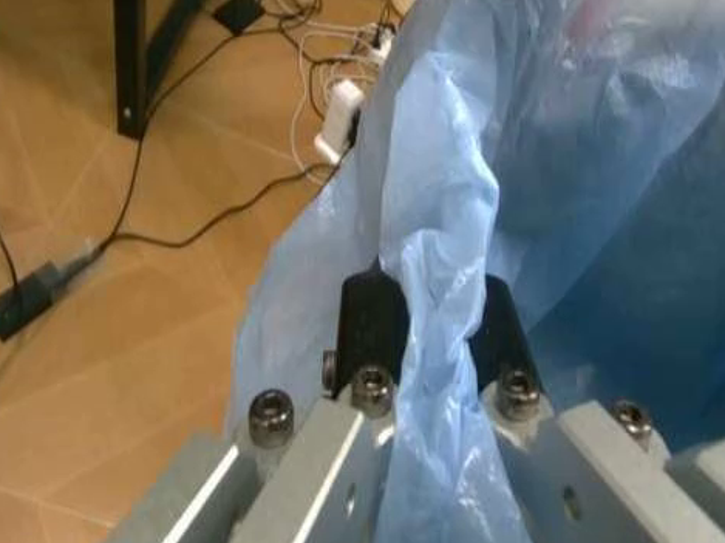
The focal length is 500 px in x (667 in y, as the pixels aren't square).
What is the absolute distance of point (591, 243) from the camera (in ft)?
0.58

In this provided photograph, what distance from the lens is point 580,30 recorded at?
0.13m

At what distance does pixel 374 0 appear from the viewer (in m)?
1.92

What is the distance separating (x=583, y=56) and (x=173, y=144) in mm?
1247

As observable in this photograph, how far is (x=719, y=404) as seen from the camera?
0.19m

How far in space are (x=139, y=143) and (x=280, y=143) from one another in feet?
1.16

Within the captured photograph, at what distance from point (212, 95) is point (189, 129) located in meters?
0.13

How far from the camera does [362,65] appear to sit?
1683 mm

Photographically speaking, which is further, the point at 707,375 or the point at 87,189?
the point at 87,189

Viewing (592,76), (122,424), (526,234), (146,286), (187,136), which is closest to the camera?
(592,76)

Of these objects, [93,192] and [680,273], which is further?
[93,192]

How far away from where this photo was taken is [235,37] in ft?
5.04

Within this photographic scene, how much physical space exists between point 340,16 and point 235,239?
91.0cm

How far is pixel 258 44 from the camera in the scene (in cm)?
155.8

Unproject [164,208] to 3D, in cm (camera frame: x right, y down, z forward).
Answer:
(-45.0, -10.8, 115.4)

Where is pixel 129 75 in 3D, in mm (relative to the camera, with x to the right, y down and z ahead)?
(-513, -325, 1113)

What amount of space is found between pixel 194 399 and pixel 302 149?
633 millimetres

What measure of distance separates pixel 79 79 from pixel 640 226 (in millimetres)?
1391

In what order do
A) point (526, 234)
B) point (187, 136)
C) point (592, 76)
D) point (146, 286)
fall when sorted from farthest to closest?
point (187, 136) > point (146, 286) > point (526, 234) > point (592, 76)

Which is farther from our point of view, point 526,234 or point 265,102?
point 265,102

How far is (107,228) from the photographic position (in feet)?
3.54

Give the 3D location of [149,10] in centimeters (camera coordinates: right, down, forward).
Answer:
(-62.2, -57.2, 147.0)

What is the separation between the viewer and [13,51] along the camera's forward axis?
1.24 m
